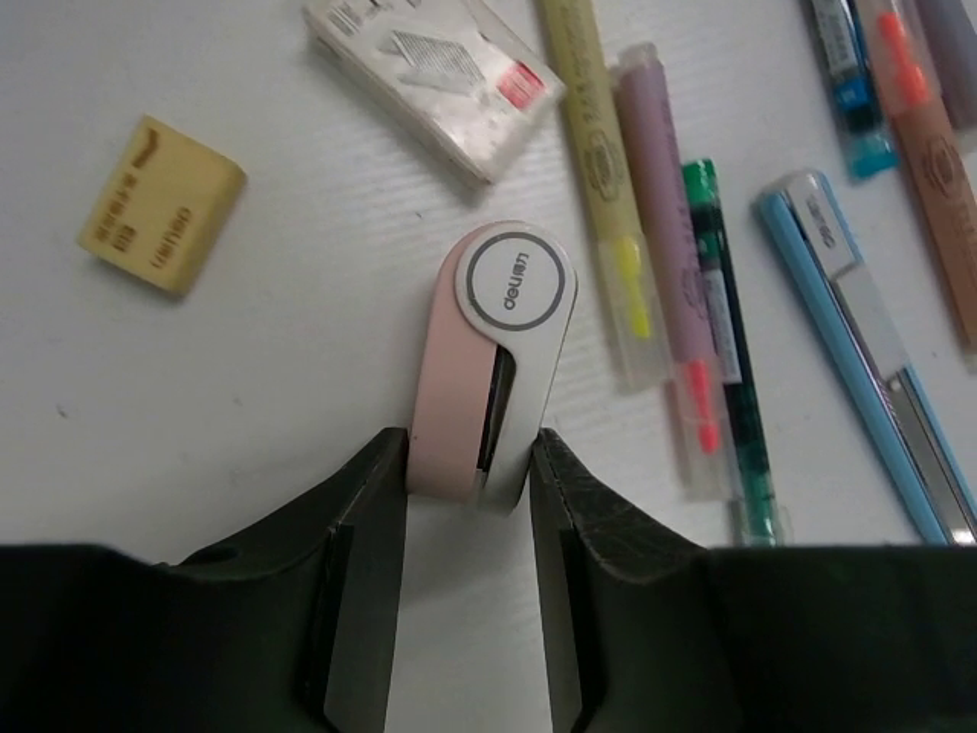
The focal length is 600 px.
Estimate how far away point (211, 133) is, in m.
0.140
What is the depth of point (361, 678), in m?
0.094
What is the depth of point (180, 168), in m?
0.129
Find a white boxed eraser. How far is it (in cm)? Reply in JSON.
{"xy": [435, 77], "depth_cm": 13.3}
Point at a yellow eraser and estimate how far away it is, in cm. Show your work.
Position in the image: (162, 202)
Opposite edges: (129, 272), (198, 142)
Apparent span = √((198 - 129)² + (272 - 142)²) = 147 px
Physical span ≈ 3.2 cm
Depth = focal length · physical span / apparent span = 600 · 3.2 / 147 = 13.1 cm
